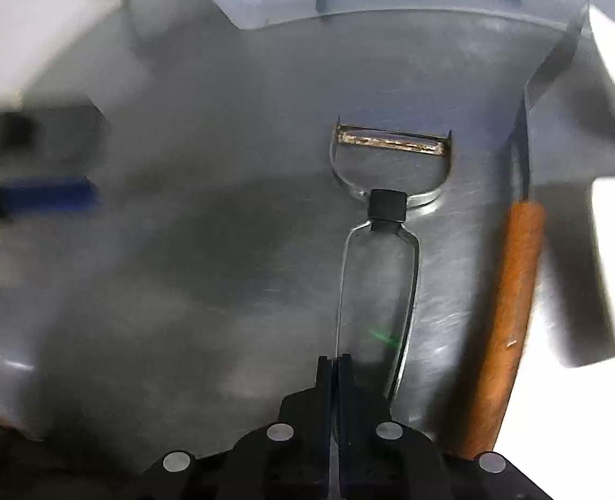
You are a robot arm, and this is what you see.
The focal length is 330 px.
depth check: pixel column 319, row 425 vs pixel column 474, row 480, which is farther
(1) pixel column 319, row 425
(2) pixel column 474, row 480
1
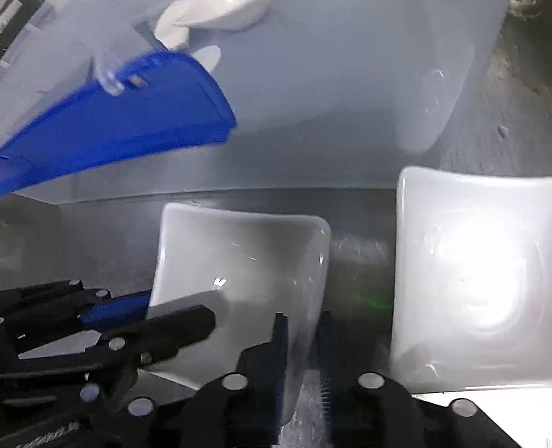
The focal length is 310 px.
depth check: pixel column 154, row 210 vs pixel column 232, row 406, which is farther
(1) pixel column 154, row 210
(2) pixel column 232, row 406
1
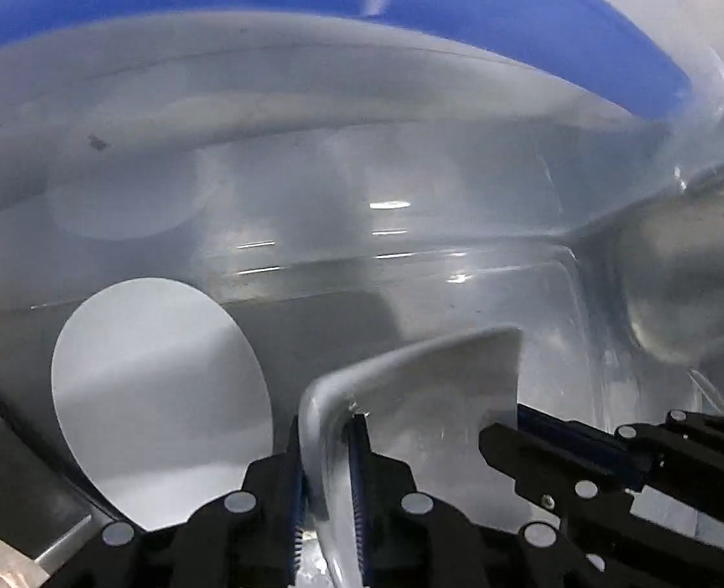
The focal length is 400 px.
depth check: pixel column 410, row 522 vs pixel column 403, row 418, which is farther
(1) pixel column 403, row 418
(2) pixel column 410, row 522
1
